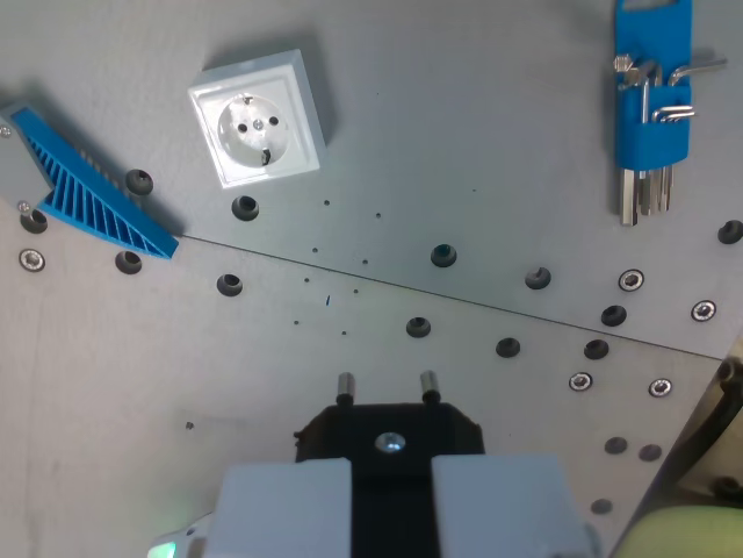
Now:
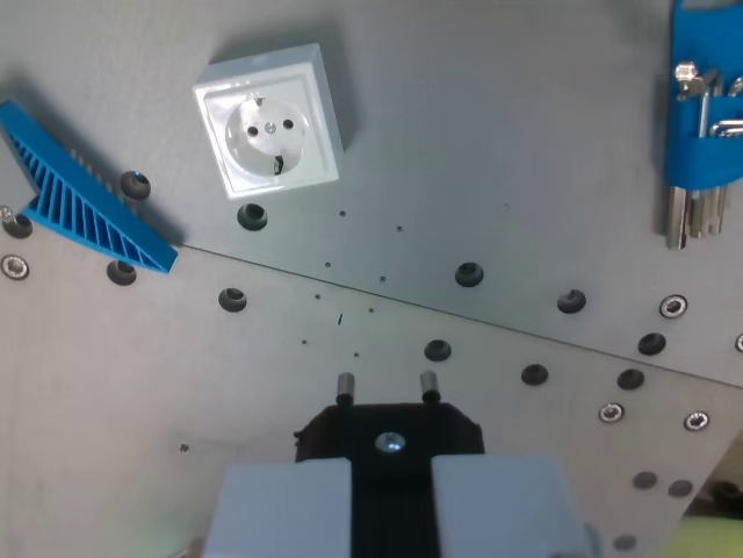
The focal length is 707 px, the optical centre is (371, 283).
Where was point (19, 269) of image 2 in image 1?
[35, 261]
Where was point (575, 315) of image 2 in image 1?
[541, 291]
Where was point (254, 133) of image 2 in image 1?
[244, 129]
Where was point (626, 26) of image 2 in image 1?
[572, 26]
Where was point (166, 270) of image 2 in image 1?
[168, 256]
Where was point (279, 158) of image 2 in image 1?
[266, 151]
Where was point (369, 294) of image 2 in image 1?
[354, 276]
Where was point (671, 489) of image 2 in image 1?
[642, 454]
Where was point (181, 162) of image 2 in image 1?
[180, 159]
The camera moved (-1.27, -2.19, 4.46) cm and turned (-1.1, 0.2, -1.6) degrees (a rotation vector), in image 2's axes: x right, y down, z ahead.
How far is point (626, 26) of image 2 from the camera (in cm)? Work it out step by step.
Same point in image 1: (572, 26)
Lens distortion: small
Without the rotation = (572, 26) rotated by (1.1, -0.2, 1.6) degrees = (578, 17)
Shift in x = 578 - 626 = -48 px
Pixels from centre = 578 - 371 = 207 px
Depth = (focal length · move right - pixels from centre · move ahead) / shift = (707 · (-1.27) - 207 · 4.46) / (-48) = (-897.89 - 923.22) / (-48) = -1821.11 / (-48) = 37.9 cm
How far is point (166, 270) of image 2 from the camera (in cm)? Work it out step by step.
Same point in image 1: (168, 256)
Lens distortion: small
Without the rotation = (168, 256) rotated by (1.1, -0.2, 1.6) degrees = (166, 237)
Shift in y = 237 - 270 = -33 px
Pixels from centre = 237 - 283 = -46 px
Depth = (focal length · move down - pixels from centre · move ahead) / shift = (707 · (-2.19) - (-46) · 4.46) / (-33) = (-1548.33 - (-205.16)) / (-33) = -1343.17 / (-33) = 40.7 cm
